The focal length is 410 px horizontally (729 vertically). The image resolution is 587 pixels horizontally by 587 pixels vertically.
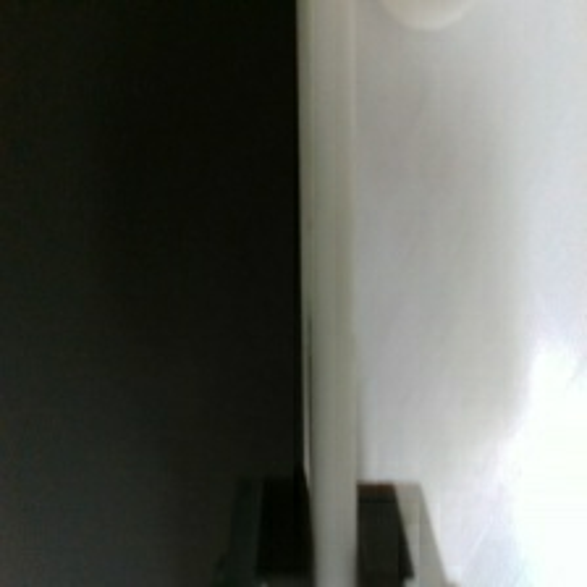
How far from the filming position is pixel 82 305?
0.11 metres

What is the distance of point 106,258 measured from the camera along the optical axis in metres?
0.11

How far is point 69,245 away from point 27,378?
24 mm

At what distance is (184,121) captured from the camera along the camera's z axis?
0.11 m

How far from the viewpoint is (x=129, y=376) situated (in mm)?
117

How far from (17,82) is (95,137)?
0.82 inches

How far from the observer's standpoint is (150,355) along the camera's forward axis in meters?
0.12

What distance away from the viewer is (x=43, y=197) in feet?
0.36

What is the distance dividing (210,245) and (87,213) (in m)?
0.03

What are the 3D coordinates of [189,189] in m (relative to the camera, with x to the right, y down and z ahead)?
(-0.030, -0.015, 0.114)

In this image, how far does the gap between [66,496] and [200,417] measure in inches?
1.57

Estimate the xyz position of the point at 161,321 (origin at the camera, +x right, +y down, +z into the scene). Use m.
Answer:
(-0.038, 0.005, 0.116)

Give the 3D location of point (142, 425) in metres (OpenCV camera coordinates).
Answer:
(-0.044, 0.022, 0.119)

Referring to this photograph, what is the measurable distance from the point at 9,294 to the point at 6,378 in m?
0.01

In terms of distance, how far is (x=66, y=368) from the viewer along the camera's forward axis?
11.5 centimetres

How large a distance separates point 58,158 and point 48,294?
2.1 centimetres

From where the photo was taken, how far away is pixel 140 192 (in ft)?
0.37

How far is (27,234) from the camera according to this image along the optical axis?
111 mm
